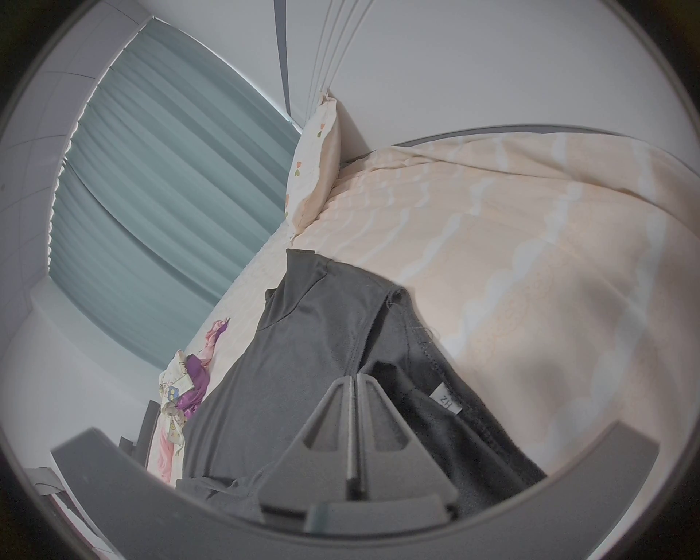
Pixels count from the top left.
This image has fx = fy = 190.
1. From the camera's point of view, how much farther is the spot at pixel x=212, y=434 than the spot at pixel x=381, y=346 in meters? Answer in a sentence.
How much farther the spot at pixel x=212, y=434 is than the spot at pixel x=381, y=346 from the camera: 0.074 m.
2. Which lies at a shorter distance from the camera: the spot at pixel x=194, y=294 or the spot at pixel x=335, y=258? Answer in a sentence.
Out of the spot at pixel x=194, y=294 and the spot at pixel x=335, y=258, closest to the camera is the spot at pixel x=335, y=258.
3. The spot at pixel x=399, y=162 or the spot at pixel x=368, y=162, which one's closer? Answer in a sentence.
Of the two, the spot at pixel x=368, y=162 and the spot at pixel x=399, y=162, the one nearest the camera is the spot at pixel x=399, y=162.
4. Find the depth of the spot at pixel x=468, y=428. Report lengths in meters. Answer in a sentence.
The z-distance from the camera to the spot at pixel x=468, y=428 is 0.065 m.
5. How far apart are the spot at pixel x=335, y=258 and the spot at pixel x=212, y=434 in real space, point to point in meters? Answer in a sentence.
The spot at pixel x=335, y=258 and the spot at pixel x=212, y=434 sit about 0.355 m from each other.
